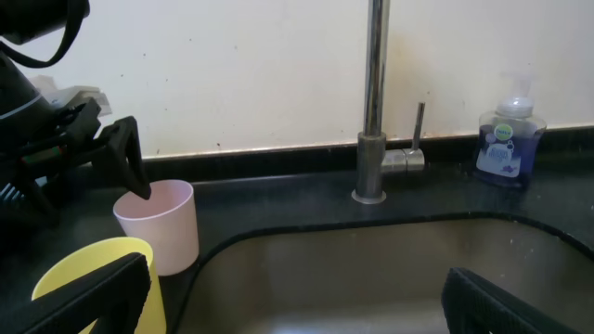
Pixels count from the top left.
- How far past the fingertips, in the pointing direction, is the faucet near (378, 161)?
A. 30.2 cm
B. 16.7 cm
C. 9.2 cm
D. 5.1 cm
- A
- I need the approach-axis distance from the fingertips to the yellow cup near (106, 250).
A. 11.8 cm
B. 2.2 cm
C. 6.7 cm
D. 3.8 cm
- A
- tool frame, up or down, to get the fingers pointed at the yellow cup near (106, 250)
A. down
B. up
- A
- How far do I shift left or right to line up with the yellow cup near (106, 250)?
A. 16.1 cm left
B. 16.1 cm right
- A
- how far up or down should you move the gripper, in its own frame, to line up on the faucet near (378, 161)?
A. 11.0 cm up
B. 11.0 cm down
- B
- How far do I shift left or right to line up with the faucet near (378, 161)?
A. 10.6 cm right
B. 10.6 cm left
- A
